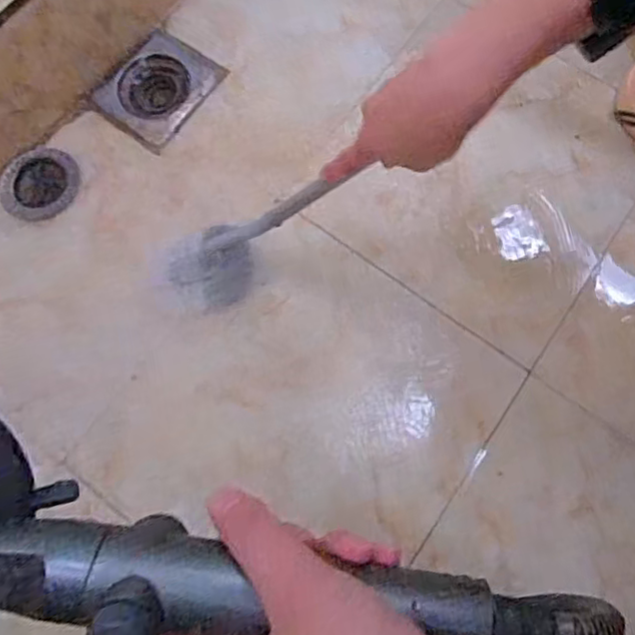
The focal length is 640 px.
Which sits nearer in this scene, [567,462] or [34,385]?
[567,462]

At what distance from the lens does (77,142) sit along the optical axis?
0.71m

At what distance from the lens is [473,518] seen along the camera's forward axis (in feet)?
1.83

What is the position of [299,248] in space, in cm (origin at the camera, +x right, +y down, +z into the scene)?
(-1.2, -6.9, 63.4)

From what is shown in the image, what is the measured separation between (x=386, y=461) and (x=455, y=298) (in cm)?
15.7

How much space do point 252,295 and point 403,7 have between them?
0.35 m

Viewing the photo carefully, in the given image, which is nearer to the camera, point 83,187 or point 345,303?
point 345,303

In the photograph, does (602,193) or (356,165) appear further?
(602,193)

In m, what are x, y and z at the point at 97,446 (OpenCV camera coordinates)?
(-0.181, 0.104, 0.637)

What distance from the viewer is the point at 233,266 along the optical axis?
0.63 metres

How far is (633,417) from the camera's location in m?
0.54

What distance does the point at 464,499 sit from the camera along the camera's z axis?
565 mm

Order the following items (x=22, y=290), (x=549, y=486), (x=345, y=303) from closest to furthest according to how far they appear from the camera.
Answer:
(x=549, y=486) < (x=345, y=303) < (x=22, y=290)

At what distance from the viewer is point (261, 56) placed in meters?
0.68

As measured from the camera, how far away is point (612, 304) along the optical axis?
56.0 centimetres

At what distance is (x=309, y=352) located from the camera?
24.61 inches

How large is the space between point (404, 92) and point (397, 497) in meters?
0.36

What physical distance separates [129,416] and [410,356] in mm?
254

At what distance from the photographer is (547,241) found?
59.6cm

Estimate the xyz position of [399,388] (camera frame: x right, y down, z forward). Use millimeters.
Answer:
(81, 62, 604)

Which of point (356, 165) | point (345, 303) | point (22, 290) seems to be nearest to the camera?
point (356, 165)

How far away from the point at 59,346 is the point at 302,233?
0.802ft

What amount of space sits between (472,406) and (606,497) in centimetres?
13.5
